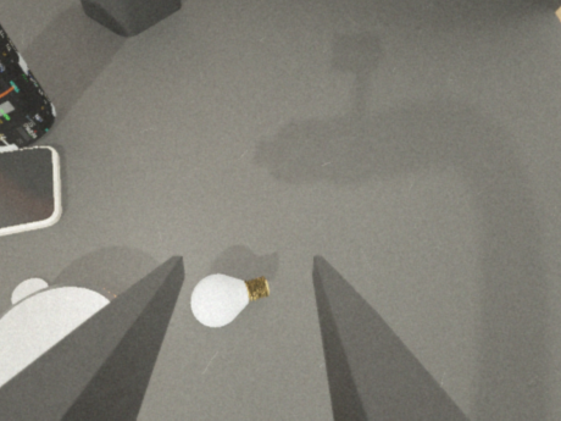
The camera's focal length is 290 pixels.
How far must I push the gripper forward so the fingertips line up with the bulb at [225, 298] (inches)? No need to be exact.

2

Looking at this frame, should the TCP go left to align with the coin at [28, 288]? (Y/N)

Y.

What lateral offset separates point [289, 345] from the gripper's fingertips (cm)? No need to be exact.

right: 2

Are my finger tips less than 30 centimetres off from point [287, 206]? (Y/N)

Y.

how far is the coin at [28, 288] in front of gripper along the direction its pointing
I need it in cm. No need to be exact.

7

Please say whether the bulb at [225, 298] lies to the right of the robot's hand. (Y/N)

N.

